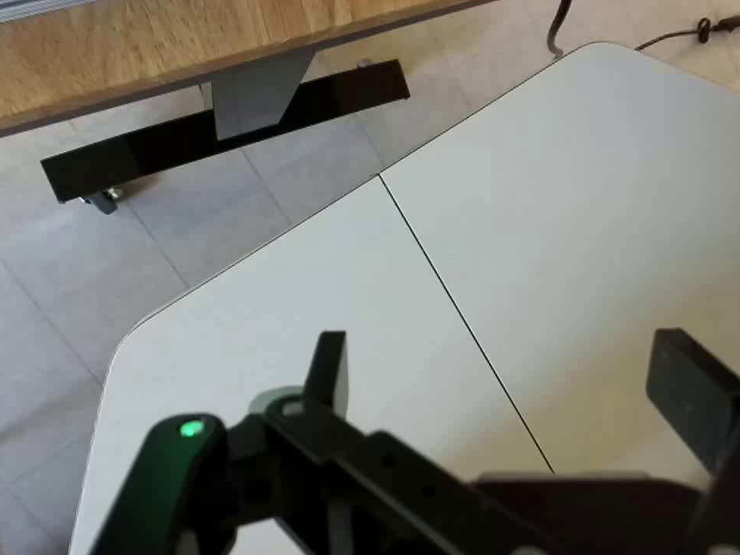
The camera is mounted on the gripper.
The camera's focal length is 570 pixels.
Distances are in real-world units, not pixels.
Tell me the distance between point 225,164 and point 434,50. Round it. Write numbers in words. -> Fifty-three centimetres
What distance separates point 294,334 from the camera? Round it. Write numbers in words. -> Forty-four centimetres
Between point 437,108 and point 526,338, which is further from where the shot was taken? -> Point 437,108
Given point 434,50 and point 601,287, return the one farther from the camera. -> Point 434,50
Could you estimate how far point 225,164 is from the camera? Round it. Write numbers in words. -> One hundred nineteen centimetres
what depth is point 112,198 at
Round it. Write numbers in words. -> One hundred eleven centimetres
